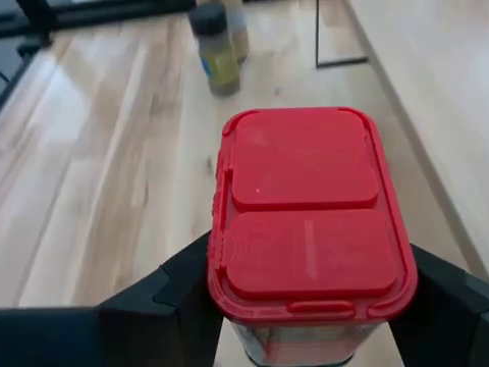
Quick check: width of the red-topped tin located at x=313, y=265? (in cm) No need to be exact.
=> 5
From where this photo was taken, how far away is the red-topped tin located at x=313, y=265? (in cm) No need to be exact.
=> 7
